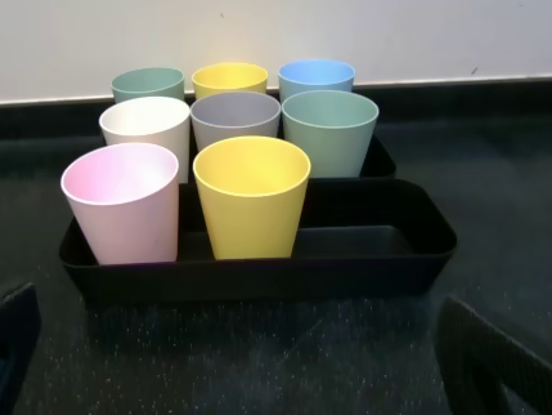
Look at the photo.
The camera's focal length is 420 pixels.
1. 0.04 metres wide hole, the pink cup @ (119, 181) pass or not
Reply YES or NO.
NO
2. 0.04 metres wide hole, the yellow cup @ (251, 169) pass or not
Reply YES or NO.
NO
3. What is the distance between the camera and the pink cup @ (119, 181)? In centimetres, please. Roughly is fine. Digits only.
29
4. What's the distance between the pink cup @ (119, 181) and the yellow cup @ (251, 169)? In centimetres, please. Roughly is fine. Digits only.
9
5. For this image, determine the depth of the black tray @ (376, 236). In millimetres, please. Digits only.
330
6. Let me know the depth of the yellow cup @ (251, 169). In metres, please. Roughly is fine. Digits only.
0.30
